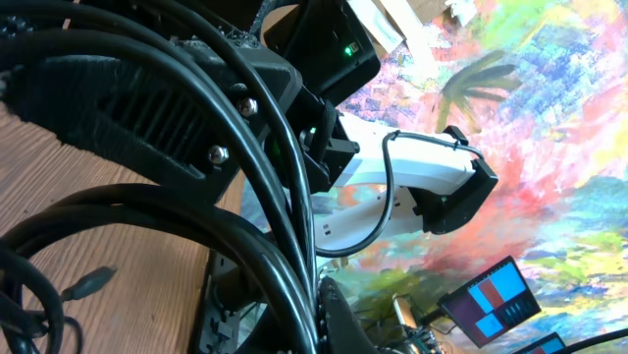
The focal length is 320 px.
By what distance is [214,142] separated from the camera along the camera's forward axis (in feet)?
0.387

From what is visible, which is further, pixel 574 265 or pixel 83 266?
pixel 574 265

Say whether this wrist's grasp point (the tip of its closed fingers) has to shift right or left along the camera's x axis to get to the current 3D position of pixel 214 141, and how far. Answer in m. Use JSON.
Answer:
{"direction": "left", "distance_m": 0.036}

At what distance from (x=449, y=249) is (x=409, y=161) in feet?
3.964

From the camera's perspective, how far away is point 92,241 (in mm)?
408

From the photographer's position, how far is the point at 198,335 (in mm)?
443

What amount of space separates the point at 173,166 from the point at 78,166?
0.446m

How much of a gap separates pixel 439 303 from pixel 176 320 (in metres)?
1.246

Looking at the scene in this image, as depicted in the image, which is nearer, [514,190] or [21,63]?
[21,63]

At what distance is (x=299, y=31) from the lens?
207mm

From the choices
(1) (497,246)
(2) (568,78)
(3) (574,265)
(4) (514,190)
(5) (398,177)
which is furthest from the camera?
(3) (574,265)

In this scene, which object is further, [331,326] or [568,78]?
[568,78]

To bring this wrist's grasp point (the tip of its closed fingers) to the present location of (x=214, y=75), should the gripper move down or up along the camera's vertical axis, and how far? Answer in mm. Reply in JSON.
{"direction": "up", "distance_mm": 66}

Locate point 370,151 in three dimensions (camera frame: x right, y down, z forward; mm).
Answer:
(54, -25, 313)

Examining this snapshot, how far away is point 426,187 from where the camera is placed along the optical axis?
394mm

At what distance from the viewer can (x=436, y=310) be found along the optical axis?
5.221 ft

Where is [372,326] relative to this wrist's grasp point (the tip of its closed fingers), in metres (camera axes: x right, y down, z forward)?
(0.283, 0.699, 1.467)

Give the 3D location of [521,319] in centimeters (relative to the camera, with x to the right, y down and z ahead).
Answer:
(102.7, 70.3, 157.1)

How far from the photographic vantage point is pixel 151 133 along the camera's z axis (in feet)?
0.316

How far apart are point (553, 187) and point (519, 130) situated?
0.350m

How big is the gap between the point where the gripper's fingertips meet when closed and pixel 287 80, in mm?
76

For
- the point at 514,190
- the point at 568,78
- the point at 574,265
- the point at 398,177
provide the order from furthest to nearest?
the point at 574,265
the point at 514,190
the point at 568,78
the point at 398,177

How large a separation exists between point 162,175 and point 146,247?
1.409 feet

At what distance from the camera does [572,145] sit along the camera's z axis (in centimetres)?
112.3

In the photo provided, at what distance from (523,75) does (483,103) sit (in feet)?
0.437

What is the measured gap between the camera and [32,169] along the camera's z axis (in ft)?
1.294

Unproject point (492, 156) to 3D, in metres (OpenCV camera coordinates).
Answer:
(0.629, -0.073, 1.128)
